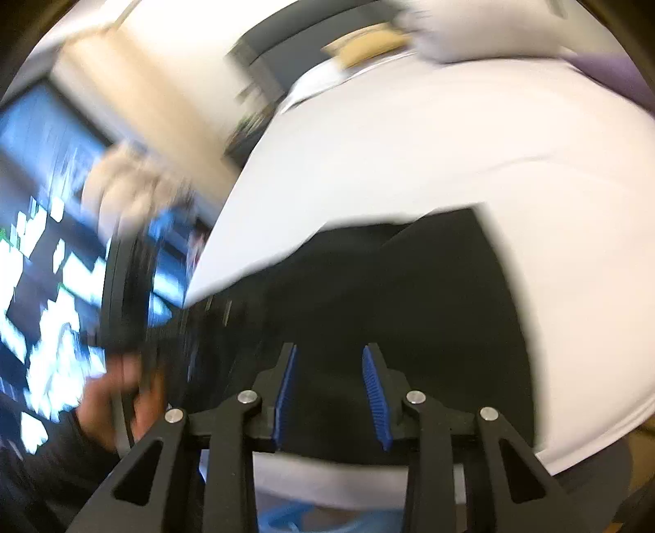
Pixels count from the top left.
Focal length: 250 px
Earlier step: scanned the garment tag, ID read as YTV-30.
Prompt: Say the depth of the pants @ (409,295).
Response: 205 mm

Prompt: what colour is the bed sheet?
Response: White

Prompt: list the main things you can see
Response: Bed, dark cloth, pillows, headboard, gripper jaws, a hand, windows

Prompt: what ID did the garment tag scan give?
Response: The garment tag scan gave YTV-30.

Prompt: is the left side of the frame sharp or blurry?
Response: Blurry, with bright window glare

